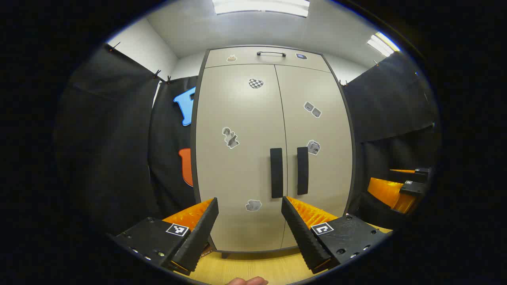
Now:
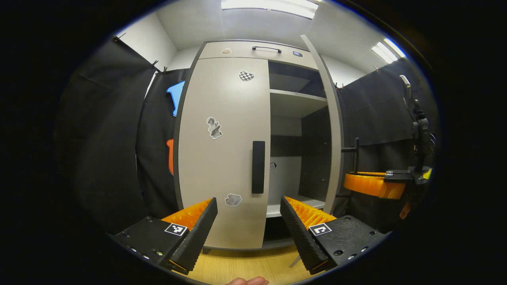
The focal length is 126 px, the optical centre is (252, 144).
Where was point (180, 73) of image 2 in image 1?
[185, 81]
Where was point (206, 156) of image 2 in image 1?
[225, 166]
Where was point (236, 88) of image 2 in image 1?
[247, 96]
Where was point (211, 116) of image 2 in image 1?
[226, 127]
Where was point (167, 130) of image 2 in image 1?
[178, 140]
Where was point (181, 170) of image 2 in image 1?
[200, 181]
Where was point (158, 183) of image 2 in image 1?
[173, 192]
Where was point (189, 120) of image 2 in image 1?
[204, 130]
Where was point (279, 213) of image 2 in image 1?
hidden
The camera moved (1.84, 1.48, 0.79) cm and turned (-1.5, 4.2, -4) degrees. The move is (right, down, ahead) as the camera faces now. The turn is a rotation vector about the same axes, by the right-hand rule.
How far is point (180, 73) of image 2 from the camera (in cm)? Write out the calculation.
Same point in image 1: (185, 81)
Lens distortion: too large to triangulate
Depth by eye ~ 69.7 cm
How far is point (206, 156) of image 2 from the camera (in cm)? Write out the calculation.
Same point in image 1: (225, 166)
Lens distortion: small
With the camera's turn undone = (225, 166) rotated by (1.5, -4.2, 4) degrees = (214, 161)
Shift in x = 214 - 206 = 8 px, too small to triangulate
Depth by eye ~ 30.0 cm
